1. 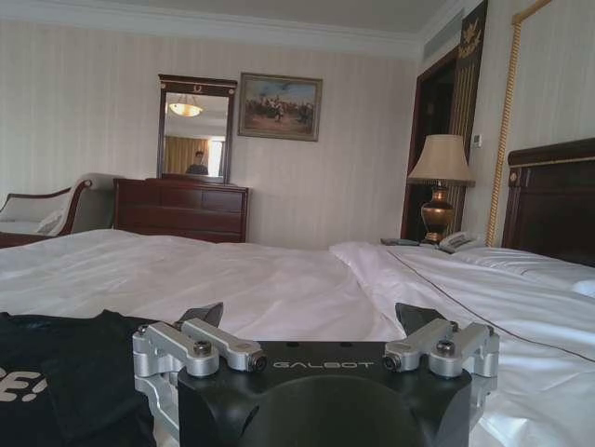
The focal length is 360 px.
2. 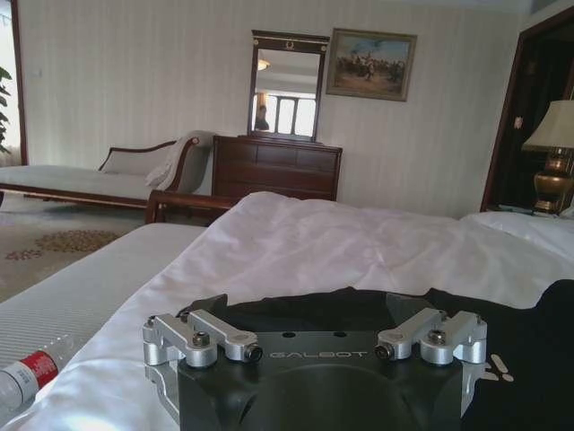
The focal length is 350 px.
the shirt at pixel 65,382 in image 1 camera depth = 0.46 m
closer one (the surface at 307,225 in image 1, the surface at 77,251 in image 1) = the surface at 77,251 in image 1
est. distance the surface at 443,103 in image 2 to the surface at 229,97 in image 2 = 2.15 m
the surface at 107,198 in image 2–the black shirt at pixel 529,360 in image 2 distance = 3.22 m
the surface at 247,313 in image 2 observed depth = 0.53 m
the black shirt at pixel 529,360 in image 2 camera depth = 0.52 m
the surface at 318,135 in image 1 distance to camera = 3.67 m
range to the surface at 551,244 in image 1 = 1.67 m
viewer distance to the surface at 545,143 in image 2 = 2.26 m
